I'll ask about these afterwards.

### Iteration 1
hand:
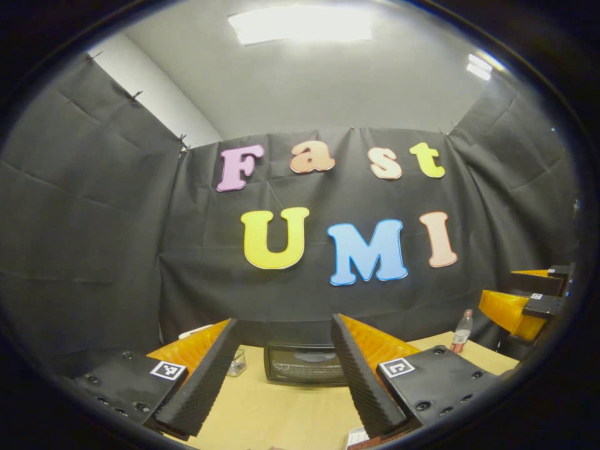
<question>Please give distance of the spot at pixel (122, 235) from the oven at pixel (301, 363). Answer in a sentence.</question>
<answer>I'd say 100.7 centimeters.</answer>
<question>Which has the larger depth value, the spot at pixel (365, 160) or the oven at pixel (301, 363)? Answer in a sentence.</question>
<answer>The spot at pixel (365, 160) lies farther out.</answer>
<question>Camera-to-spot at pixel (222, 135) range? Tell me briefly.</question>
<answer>Estimated at 277.2 centimeters.</answer>
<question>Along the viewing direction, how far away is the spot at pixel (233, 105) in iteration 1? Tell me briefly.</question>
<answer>221.7 centimeters from the camera.</answer>
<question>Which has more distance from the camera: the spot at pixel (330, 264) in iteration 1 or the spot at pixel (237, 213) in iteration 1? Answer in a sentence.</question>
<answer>The more distant is the spot at pixel (237, 213) in iteration 1.</answer>

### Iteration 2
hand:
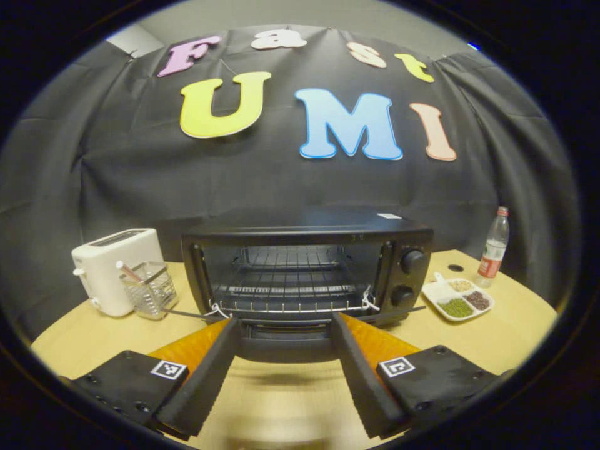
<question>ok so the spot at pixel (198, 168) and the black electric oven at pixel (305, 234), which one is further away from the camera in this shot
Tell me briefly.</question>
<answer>Probably the spot at pixel (198, 168).</answer>
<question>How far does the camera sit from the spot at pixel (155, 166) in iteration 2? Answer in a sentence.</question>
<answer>I'd estimate 53.1 centimeters.</answer>

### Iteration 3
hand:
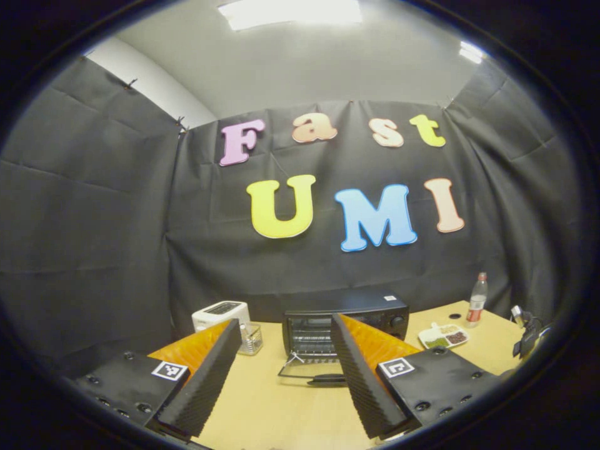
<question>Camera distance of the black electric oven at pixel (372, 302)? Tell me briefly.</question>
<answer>Maybe 53.2 centimeters.</answer>
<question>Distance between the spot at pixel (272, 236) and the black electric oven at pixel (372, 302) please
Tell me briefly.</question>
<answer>About 57.8 centimeters apart.</answer>
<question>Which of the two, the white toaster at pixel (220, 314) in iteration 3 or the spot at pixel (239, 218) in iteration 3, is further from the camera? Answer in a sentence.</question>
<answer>The spot at pixel (239, 218) in iteration 3 sits farther back.</answer>
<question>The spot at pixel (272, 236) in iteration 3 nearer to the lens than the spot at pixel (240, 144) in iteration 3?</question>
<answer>yep</answer>

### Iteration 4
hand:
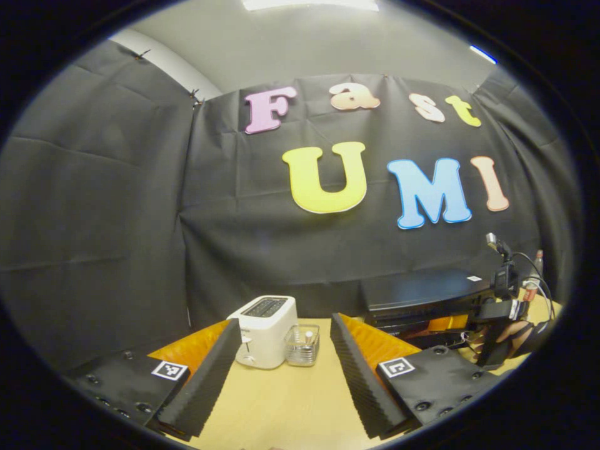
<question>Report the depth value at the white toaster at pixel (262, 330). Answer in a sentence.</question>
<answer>It's about 38.7 centimeters away.</answer>
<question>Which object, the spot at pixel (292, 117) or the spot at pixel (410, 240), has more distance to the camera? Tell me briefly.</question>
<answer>The spot at pixel (292, 117), I'd say.</answer>

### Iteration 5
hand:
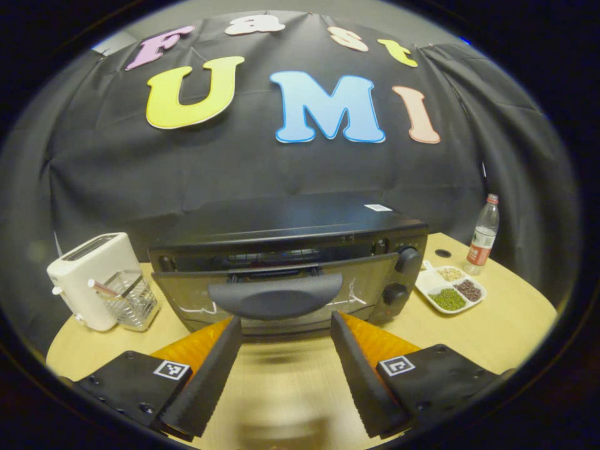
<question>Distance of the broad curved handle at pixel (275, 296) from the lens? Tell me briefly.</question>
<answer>Around 13.7 centimeters.</answer>
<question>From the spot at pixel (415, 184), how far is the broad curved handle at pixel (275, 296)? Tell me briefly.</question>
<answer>Straight line: 71.7 centimeters.</answer>
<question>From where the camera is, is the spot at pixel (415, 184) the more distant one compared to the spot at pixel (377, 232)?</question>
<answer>yep</answer>
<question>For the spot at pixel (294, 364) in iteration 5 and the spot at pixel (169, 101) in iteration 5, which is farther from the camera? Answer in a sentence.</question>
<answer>The spot at pixel (169, 101) in iteration 5 is the farther one.</answer>
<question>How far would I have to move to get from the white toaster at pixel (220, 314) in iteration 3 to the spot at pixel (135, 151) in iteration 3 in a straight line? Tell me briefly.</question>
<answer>Looks like 108.2 centimeters.</answer>
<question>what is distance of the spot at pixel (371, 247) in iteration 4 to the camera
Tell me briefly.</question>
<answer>Somewhere near 73.6 centimeters.</answer>
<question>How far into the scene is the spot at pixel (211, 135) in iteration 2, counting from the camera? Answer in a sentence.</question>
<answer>The camera is 54.5 centimeters from the spot at pixel (211, 135) in iteration 2.</answer>
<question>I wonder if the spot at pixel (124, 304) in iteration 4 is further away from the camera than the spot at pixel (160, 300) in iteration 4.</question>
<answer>nope</answer>
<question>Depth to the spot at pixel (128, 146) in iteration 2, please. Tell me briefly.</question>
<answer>Estimated at 49.4 centimeters.</answer>
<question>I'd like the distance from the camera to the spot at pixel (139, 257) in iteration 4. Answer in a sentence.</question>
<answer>The camera is 54.8 centimeters from the spot at pixel (139, 257) in iteration 4.</answer>
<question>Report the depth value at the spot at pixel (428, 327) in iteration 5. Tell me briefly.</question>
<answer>26.8 centimeters from the camera.</answer>
